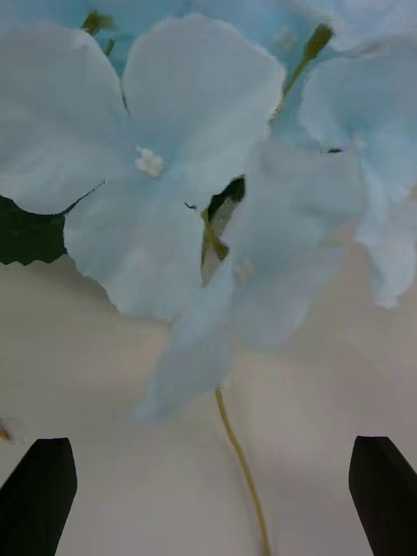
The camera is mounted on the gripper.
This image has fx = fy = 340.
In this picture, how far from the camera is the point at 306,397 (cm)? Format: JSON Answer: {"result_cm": 17.0}
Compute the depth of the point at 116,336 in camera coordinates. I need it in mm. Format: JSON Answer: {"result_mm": 178}
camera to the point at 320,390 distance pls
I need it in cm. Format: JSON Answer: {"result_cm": 16.8}
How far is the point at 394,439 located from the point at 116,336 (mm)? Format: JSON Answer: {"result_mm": 149}
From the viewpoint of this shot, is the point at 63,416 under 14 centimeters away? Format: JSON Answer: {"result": false}
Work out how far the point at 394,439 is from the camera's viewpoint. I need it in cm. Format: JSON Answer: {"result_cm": 16.7}
